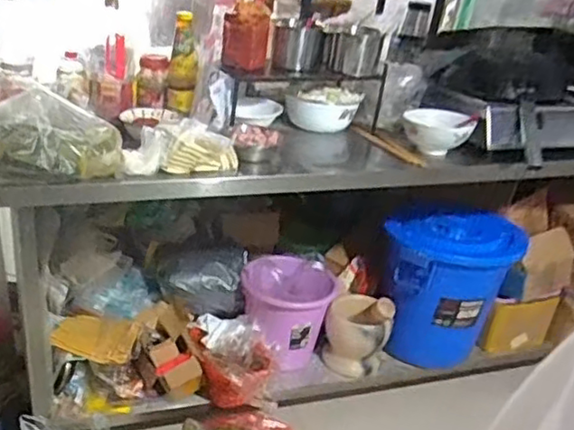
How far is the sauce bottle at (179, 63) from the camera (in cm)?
145.0
